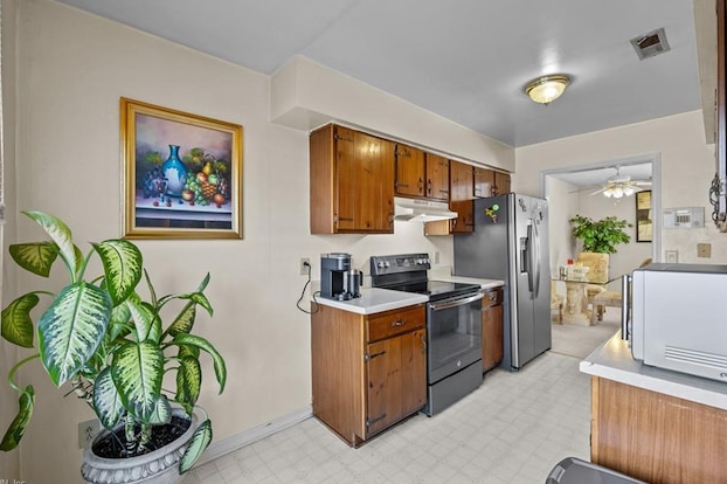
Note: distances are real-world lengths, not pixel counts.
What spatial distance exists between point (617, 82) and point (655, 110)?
909 millimetres

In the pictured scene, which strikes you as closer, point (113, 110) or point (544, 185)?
point (113, 110)

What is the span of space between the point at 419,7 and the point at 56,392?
2.59 m

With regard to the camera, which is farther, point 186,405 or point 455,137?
point 455,137

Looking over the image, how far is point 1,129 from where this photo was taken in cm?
129

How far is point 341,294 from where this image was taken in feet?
7.86

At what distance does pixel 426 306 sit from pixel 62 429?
86.0 inches

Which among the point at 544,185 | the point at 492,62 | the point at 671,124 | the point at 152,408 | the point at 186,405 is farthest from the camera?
the point at 544,185

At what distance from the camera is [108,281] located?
1.06 meters

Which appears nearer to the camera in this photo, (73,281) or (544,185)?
(73,281)

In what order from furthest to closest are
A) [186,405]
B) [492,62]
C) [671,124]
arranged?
[671,124] → [492,62] → [186,405]

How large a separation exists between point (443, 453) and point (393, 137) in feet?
7.47

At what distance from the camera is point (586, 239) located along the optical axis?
6.47m

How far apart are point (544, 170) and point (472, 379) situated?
102 inches

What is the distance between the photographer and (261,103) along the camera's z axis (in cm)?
233

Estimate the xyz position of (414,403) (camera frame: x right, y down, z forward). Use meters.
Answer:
(0.36, 1.16, 2.42)

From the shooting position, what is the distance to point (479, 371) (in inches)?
118

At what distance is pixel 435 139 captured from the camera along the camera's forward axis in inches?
122

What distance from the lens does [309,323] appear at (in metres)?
2.58

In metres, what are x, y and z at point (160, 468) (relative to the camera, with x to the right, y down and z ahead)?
(-0.79, 0.88, 1.31)

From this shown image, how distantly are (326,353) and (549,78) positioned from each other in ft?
8.29

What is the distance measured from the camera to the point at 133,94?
6.04ft

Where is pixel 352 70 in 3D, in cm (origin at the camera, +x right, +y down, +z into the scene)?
(-8, -116, 229)
